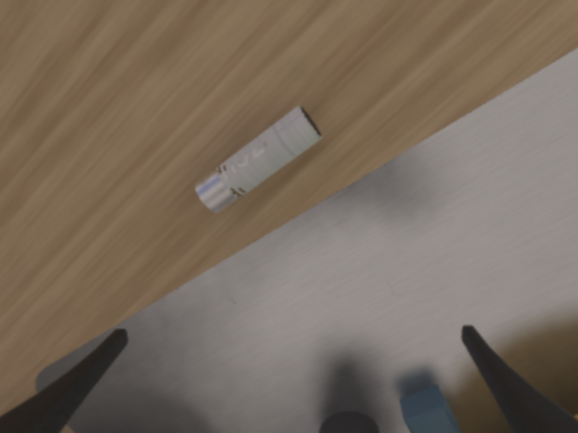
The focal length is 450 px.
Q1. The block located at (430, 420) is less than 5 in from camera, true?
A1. No.

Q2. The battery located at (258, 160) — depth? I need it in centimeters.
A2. About 16 cm.

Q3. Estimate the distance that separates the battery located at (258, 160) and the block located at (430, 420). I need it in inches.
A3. About 5 in.

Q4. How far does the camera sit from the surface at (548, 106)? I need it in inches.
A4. About 6 in.

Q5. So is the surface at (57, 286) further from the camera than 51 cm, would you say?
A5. No.

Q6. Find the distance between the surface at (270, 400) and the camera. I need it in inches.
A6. About 9 in.

